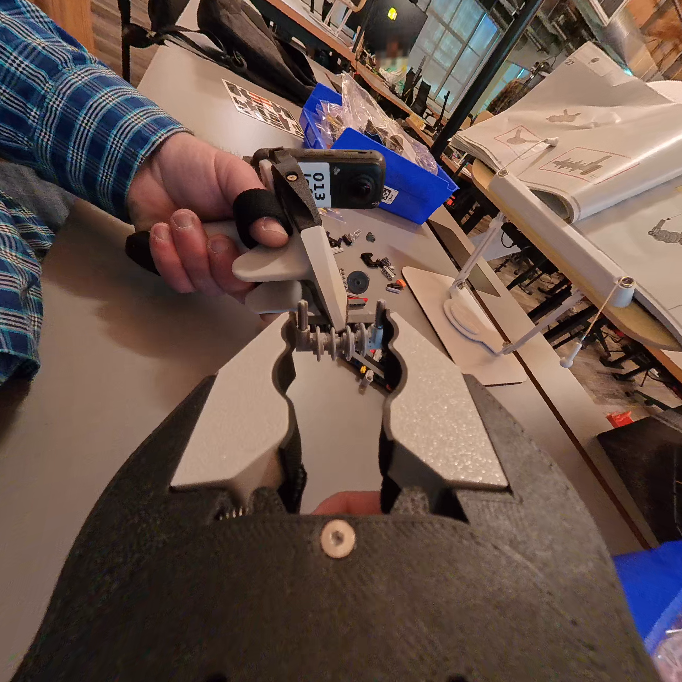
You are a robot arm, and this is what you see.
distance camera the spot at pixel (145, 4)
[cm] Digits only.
300.3

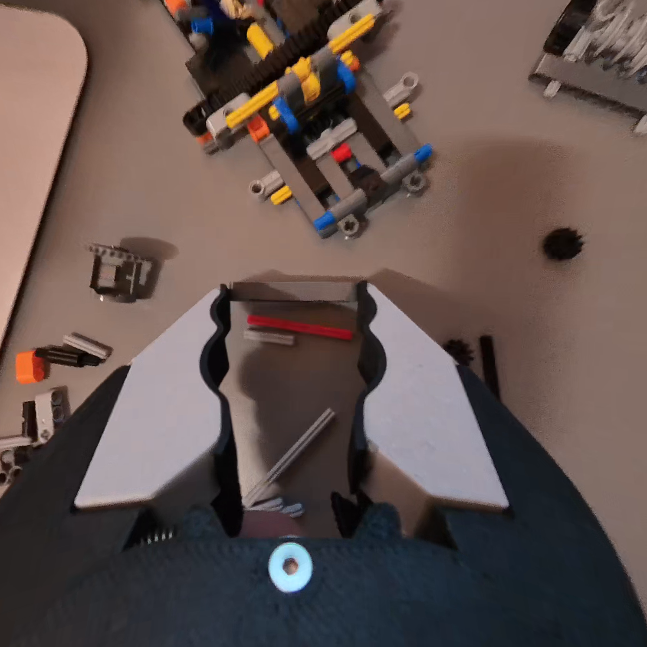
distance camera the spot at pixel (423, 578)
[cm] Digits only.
4.9

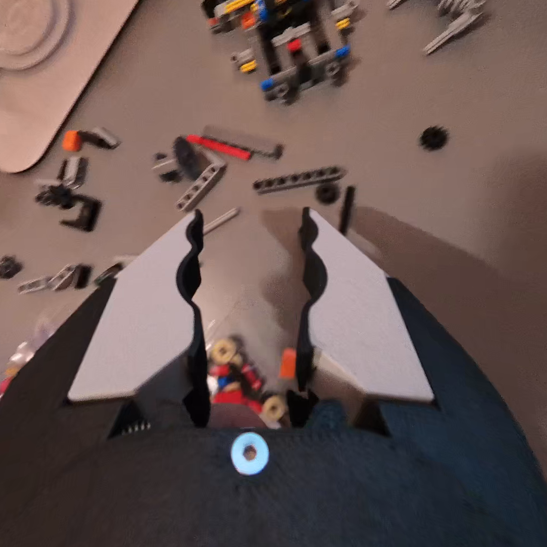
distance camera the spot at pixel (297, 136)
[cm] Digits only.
19.1

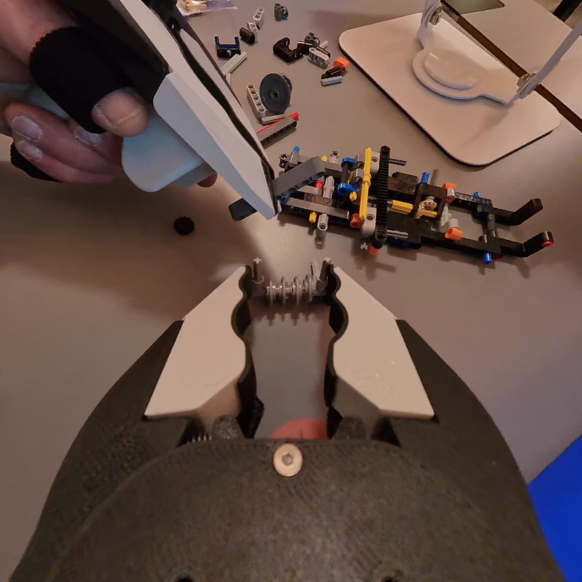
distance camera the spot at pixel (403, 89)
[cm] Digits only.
25.6

